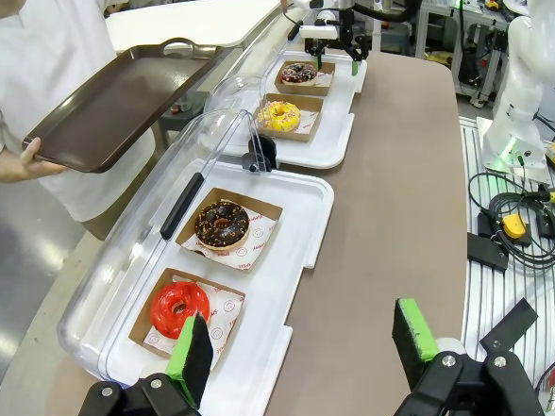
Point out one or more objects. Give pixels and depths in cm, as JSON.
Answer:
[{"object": "red donut", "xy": [178, 308], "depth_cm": 47.3}]

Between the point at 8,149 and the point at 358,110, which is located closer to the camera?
the point at 8,149

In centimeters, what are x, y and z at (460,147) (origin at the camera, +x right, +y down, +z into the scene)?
(40.6, -13.5, 67.9)

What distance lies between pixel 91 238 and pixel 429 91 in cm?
174.8

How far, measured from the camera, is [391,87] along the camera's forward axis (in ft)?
2.721

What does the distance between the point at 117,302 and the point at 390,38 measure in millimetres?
2431

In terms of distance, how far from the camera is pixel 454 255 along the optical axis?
1.721ft

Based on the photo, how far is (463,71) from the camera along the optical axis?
2.174 m

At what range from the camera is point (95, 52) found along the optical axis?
1.934ft

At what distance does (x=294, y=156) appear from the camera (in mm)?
667

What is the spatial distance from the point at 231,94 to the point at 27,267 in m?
1.856

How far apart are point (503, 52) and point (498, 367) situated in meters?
2.413

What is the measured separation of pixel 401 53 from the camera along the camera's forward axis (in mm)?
2201

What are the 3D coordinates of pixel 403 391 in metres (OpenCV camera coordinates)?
(0.176, 0.252, 0.405)

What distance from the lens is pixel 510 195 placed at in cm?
74.8

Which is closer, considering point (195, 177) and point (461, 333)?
point (195, 177)

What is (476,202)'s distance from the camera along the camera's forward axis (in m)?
0.755

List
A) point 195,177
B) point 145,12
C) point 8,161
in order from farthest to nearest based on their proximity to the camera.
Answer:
point 145,12 > point 8,161 > point 195,177
